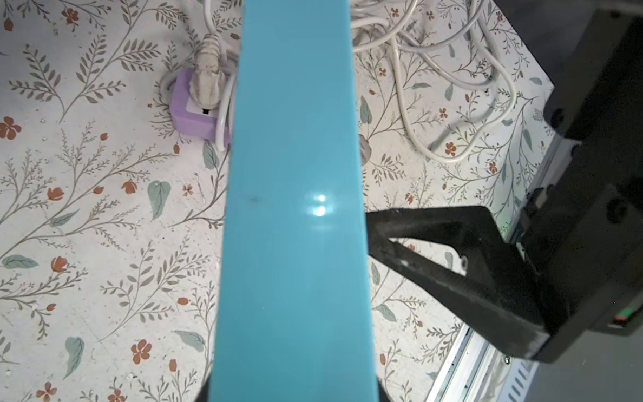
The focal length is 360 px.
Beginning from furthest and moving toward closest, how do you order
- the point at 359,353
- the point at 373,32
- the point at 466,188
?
the point at 466,188, the point at 373,32, the point at 359,353

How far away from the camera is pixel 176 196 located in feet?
1.06

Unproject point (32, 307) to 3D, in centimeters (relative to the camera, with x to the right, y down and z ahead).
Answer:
(-22.2, 7.6, 26.5)

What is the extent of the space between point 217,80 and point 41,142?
152 millimetres

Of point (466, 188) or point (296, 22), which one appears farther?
point (466, 188)

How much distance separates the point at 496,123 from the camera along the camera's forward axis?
54.4 cm

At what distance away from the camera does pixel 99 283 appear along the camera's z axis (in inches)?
11.35

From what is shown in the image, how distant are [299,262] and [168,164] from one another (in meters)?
0.29

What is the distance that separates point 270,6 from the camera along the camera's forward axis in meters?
0.10

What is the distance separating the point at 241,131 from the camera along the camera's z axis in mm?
82

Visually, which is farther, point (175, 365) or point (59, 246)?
point (175, 365)

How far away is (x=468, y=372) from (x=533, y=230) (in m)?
0.35

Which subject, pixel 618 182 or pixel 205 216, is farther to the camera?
pixel 205 216

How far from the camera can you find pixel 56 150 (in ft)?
0.92

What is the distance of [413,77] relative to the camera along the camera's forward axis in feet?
1.58

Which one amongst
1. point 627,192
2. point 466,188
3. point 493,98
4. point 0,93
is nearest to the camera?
point 627,192

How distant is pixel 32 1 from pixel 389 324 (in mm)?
453

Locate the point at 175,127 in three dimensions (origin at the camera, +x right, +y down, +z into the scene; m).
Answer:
(-0.136, -0.064, 0.322)

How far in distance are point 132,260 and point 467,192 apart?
1.341 feet

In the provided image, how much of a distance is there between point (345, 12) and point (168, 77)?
0.28 m

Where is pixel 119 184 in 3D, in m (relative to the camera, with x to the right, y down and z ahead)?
(-0.176, -0.014, 0.302)

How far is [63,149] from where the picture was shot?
0.28 metres

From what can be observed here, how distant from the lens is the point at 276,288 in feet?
0.24
